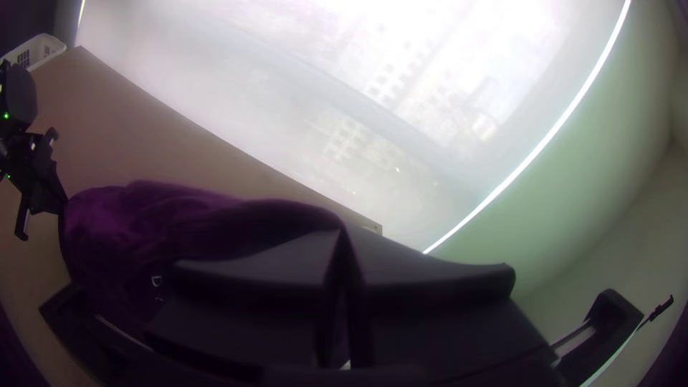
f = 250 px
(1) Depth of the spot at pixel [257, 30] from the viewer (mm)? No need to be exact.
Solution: 567
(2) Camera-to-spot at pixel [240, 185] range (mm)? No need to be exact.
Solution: 475
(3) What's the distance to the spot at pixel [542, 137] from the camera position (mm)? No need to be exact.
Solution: 589
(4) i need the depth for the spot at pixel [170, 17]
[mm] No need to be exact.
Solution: 528
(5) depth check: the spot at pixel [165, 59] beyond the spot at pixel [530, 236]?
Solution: no
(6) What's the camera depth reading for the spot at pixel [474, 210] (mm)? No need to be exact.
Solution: 762
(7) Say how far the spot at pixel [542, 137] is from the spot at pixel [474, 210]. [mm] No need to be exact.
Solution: 344
